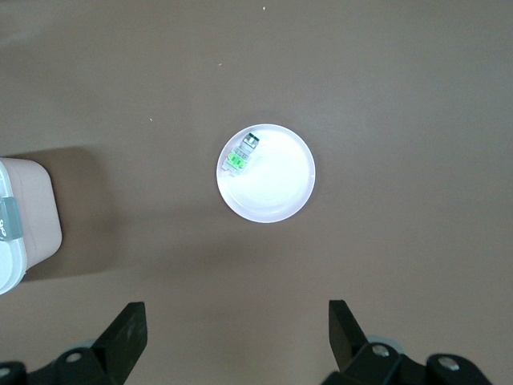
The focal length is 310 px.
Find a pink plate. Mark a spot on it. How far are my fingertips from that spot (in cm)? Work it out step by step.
Where the fingertips would meet: pixel (237, 306), depth ≈ 16.4 cm
Pink plate: pixel (276, 193), depth ≈ 59.6 cm
Forward = object depth - fingertip depth = 59.6 - 16.4 = 43.2 cm
Right of the fingertips ≈ 4.6 cm
Down from the fingertips ≈ -6.0 cm
Straight-line distance = sqrt(forward^2 + right^2 + down^2) = sqrt(43.2^2 + 4.6^2 + (-6.0)^2) = 43.9 cm
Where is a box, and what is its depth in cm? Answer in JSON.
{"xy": [24, 217], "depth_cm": 50.2}
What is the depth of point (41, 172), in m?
0.581
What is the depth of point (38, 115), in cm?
59.8
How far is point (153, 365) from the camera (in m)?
0.648
